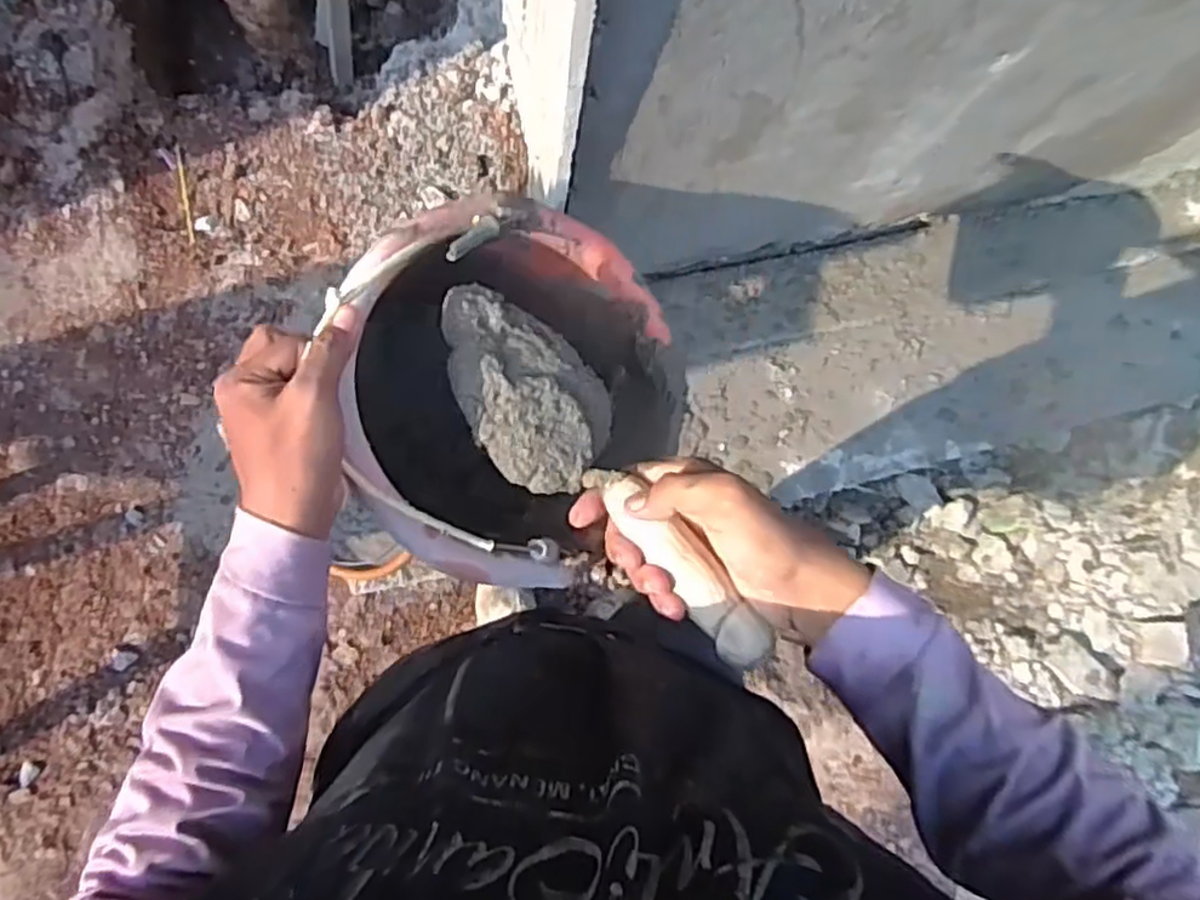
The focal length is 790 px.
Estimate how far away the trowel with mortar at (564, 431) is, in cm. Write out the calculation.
Endpoints: (472, 288), (729, 666)
Actual size ~ 28.1 cm
Apparent size = sqrt((729 - 472)**2 + (666 - 288)**2) = 457 px
Depth = focal length * actual size / apparent size = 790 * 28.1 / 457 = 48.6 cm
